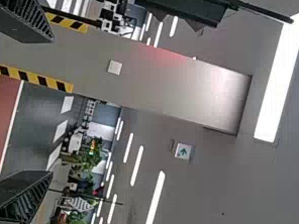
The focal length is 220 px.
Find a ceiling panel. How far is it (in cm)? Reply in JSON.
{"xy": [281, 82], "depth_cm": 198.1}
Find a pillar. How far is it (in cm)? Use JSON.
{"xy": [122, 75], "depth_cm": 220.9}
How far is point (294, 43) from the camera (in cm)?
193.9
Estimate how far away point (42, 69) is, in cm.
209.5
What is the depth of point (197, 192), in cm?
286.5
